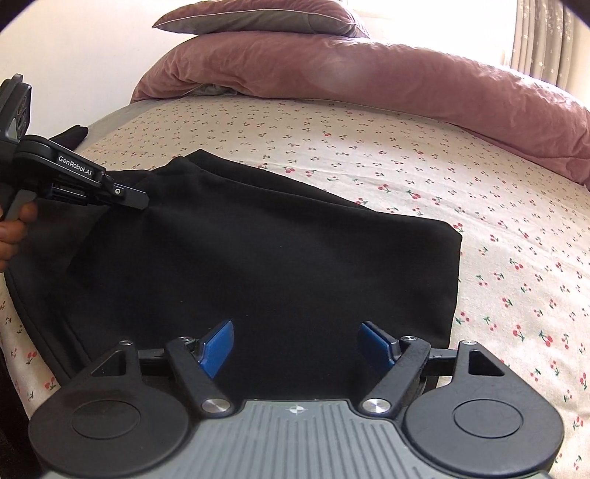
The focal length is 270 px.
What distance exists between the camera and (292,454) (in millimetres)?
41

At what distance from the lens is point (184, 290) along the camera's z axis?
0.167m

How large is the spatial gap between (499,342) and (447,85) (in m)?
0.529

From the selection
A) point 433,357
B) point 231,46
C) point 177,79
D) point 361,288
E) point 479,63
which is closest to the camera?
point 433,357

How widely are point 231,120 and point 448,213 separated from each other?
0.427 metres

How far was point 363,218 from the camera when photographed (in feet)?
0.724

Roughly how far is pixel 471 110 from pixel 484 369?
60.3 centimetres

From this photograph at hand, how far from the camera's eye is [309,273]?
179 millimetres

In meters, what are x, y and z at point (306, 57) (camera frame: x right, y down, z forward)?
(0.017, -0.448, 0.489)

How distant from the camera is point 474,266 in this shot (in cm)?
22.1

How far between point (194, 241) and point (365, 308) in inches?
4.95

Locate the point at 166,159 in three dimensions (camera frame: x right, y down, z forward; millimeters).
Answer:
(-207, -157, 377)

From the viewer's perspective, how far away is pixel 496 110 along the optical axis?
414 mm

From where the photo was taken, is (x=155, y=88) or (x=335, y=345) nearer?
(x=335, y=345)

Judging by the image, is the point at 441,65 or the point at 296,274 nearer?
the point at 296,274

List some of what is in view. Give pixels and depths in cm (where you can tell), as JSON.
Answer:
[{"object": "pillow", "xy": [257, 20]}, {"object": "rolled pink duvet", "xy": [368, 74], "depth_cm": 46.9}, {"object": "pants", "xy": [257, 258]}]

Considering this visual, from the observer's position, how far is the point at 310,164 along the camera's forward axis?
0.341m

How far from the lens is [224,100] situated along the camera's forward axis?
2.005 ft
